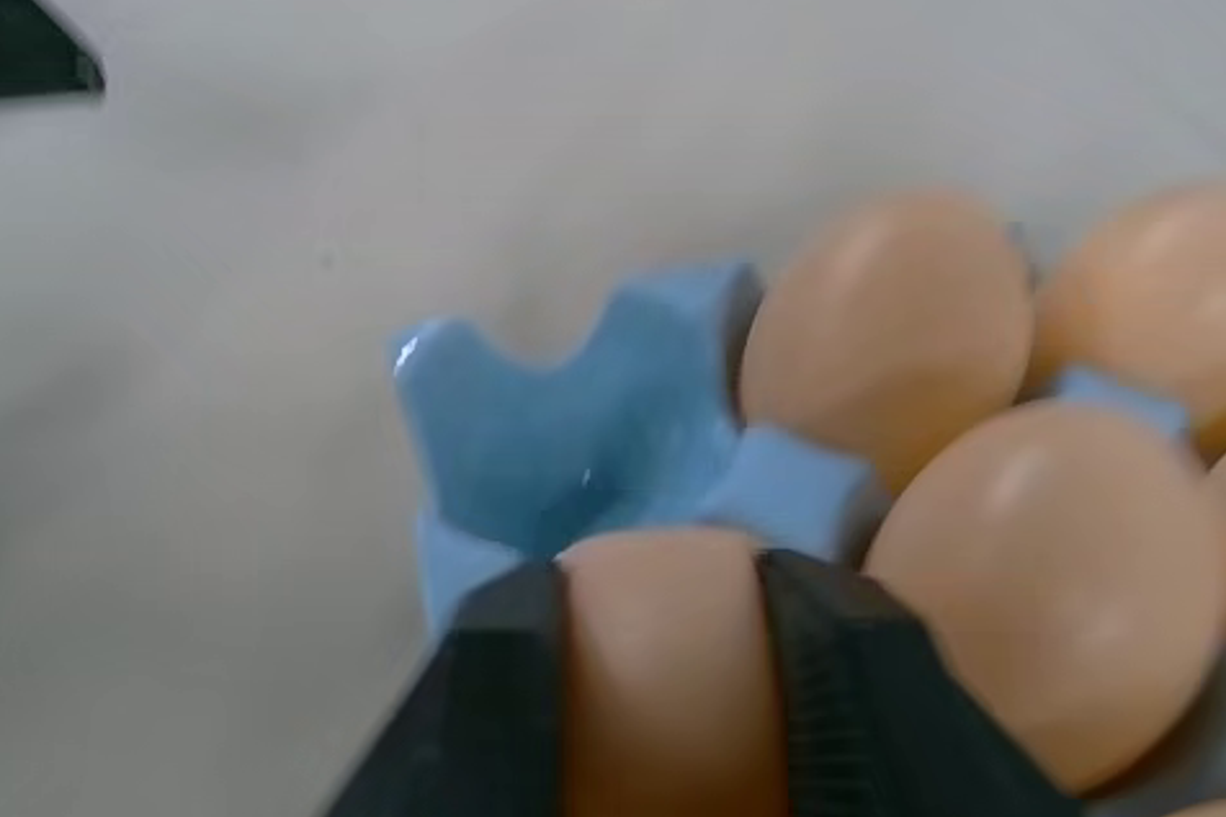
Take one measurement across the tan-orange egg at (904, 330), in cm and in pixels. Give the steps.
Physical size ≈ 3.3 cm
Endpoints: (784, 271), (1018, 386)
Size in the image = √((1018 - 784)² + (386 - 271)²) = 261 px
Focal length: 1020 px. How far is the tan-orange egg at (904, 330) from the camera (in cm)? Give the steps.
Depth = focal length · physical size / size in the image = 1020 · 3.3 / 261 = 12.9 cm
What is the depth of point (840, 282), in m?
0.13
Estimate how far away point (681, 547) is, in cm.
9.7
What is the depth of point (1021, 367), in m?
0.13
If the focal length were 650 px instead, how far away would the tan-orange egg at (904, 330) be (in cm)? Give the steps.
Depth = focal length · physical size / size in the image = 650 · 3.3 / 261 = 8.2 cm
